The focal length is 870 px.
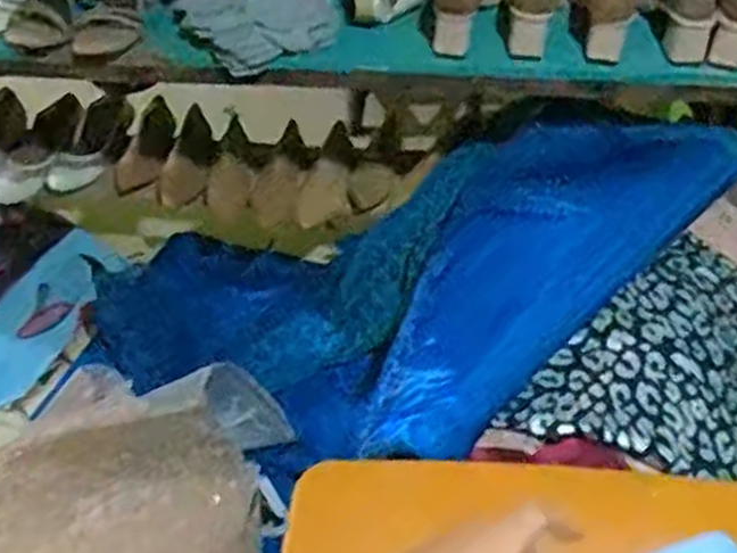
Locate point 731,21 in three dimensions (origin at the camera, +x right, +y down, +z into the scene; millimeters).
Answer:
(453, -318, 1095)

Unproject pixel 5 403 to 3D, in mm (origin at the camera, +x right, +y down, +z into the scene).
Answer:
(-611, 213, 1452)

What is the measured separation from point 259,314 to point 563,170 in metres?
0.591

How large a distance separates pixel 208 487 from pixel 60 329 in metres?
0.447

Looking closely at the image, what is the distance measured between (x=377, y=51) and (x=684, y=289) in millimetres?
500

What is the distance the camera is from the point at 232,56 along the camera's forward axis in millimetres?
1129

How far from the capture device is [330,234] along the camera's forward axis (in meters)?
1.540

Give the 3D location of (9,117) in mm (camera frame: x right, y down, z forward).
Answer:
(-624, -276, 1501)

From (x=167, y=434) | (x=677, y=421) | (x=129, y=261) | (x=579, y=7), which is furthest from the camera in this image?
(x=129, y=261)

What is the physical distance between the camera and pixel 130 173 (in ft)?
4.915

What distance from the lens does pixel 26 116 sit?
1.499 m

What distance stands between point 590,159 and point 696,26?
208 mm

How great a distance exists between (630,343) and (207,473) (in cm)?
69.3

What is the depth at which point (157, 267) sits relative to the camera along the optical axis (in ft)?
5.237

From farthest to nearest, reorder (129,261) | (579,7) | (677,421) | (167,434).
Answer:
1. (129,261)
2. (167,434)
3. (579,7)
4. (677,421)

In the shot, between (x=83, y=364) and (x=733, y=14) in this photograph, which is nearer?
(x=733, y=14)

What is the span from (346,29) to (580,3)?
0.301 m

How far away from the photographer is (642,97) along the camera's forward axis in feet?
3.854

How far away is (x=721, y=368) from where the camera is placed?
36.22 inches

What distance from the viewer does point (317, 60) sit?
1.156 meters

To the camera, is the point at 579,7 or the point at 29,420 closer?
the point at 579,7

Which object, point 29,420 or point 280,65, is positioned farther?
point 29,420

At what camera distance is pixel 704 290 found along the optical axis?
976 mm
